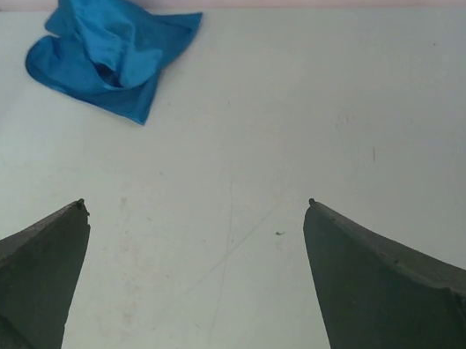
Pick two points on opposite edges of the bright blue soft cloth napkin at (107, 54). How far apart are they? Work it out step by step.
True size ≈ 19.4 cm
Edge pixels: (88, 102), (128, 2)
Apparent size = √((128 − 88)² + (102 − 2)²) = 108 px
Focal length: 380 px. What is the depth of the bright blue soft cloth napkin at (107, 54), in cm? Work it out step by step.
Distance = focal length × true size ÷ apparent size = 380 × 19.4 ÷ 108 = 68.3 cm
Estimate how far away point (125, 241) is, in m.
0.549
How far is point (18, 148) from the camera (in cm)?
67.6
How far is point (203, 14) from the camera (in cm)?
75.9
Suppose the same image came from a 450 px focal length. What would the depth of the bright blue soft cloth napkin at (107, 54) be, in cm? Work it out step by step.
Distance = focal length × true size ÷ apparent size = 450 × 19.4 ÷ 108 = 80.8 cm
